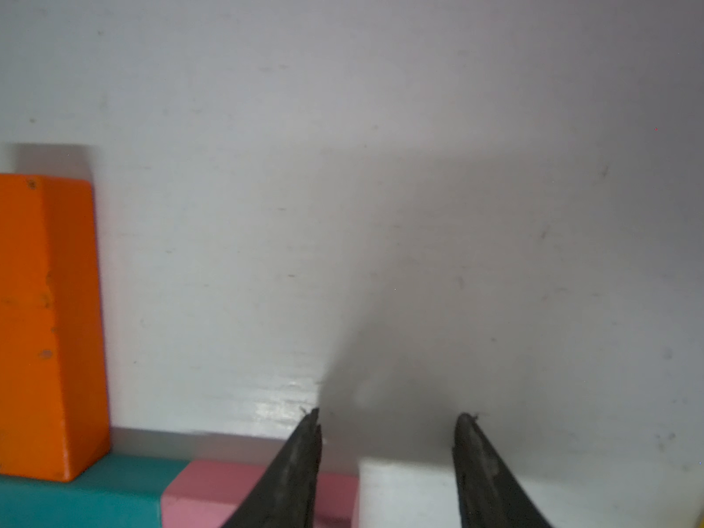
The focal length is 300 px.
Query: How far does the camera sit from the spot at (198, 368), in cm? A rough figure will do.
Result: 10 cm
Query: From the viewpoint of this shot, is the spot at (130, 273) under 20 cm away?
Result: yes
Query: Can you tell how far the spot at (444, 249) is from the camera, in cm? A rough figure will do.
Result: 9 cm
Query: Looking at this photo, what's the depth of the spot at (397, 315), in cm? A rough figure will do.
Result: 9 cm
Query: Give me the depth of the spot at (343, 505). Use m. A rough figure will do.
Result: 0.09 m
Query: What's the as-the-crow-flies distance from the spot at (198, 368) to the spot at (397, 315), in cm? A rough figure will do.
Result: 7 cm
